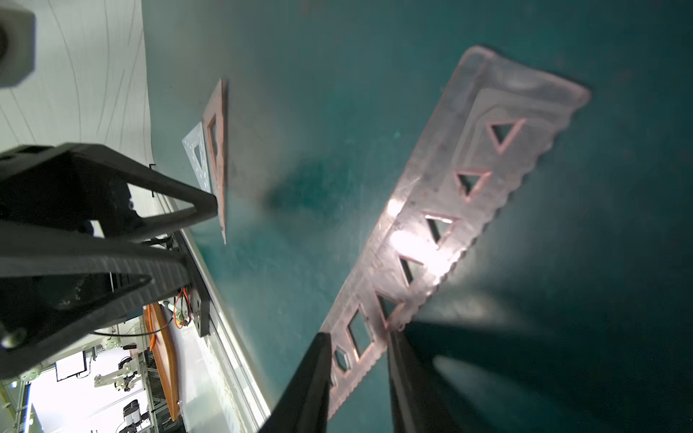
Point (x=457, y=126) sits 0.076 m from the camera.
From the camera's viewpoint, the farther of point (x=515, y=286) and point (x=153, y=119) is point (x=153, y=119).
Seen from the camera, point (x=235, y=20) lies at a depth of 0.173 m.
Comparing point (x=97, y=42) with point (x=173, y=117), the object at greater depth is point (x=97, y=42).
